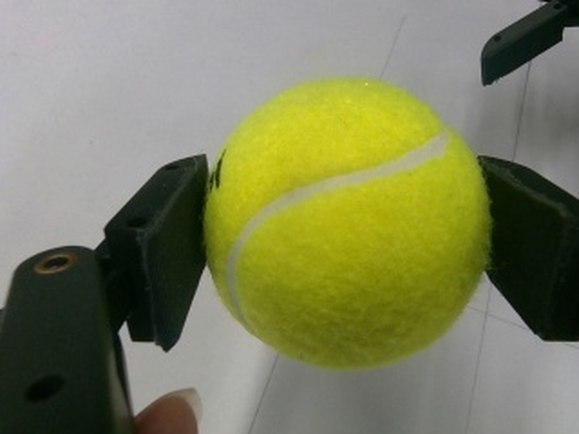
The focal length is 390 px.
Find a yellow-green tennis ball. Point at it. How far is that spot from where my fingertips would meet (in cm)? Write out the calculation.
Where the fingertips would meet: at (332, 200), depth ~ 10.8 cm
Yellow-green tennis ball: at (348, 219), depth ~ 7.7 cm
Ahead = object depth - fingertip depth = 7.7 - 10.8 = -3.1 cm
Right of the fingertips ~ 0.2 cm
Down from the fingertips ~ 0.5 cm
Straight-line distance = sqrt(ahead**2 + right**2 + down**2) = sqrt((-3.1)**2 + 0.2**2 + 0.5**2) = 3.1 cm
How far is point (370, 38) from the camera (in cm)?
27.1
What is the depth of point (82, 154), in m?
0.211
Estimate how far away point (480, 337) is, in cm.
19.6
